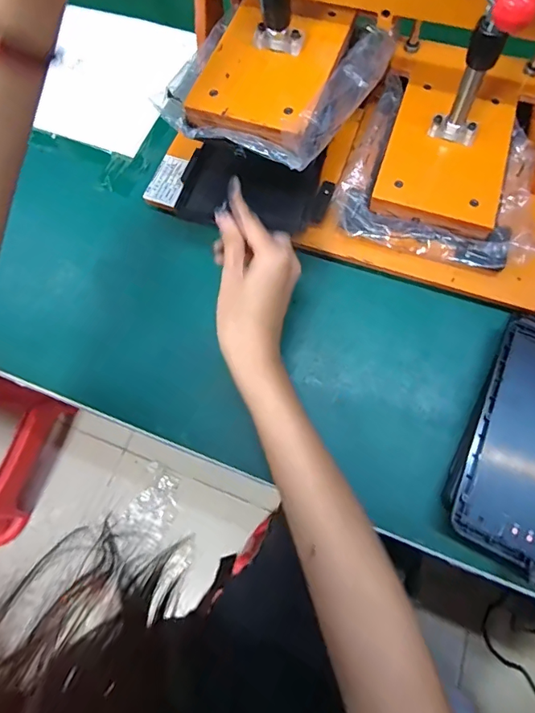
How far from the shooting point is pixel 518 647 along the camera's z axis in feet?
3.142

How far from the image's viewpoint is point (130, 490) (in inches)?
45.34

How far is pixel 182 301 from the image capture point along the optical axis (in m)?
0.449

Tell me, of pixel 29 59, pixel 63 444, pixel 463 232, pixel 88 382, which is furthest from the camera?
pixel 63 444

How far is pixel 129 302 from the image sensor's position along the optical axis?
0.455 meters

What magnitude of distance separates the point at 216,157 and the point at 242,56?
92 millimetres

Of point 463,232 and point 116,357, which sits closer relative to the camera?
point 463,232

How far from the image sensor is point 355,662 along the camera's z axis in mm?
301

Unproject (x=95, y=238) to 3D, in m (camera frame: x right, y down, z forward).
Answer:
(-0.178, -0.127, 0.466)

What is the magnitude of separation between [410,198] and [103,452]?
100.7 cm

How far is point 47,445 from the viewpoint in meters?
1.185

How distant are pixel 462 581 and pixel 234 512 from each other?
0.493 m

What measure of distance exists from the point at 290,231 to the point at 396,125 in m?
0.143

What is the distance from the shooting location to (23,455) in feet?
3.604

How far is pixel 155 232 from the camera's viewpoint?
461mm

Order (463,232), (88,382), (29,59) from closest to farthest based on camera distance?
(29,59), (463,232), (88,382)

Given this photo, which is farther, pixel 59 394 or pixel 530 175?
pixel 59 394

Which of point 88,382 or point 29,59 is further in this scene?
point 88,382

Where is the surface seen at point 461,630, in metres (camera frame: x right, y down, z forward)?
(0.390, 0.515, 1.037)

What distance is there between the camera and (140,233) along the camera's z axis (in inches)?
18.21

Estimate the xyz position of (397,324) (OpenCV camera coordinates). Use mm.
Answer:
(114, -33, 396)

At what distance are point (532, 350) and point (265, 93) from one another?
0.296 meters

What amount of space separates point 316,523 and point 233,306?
15.1 cm
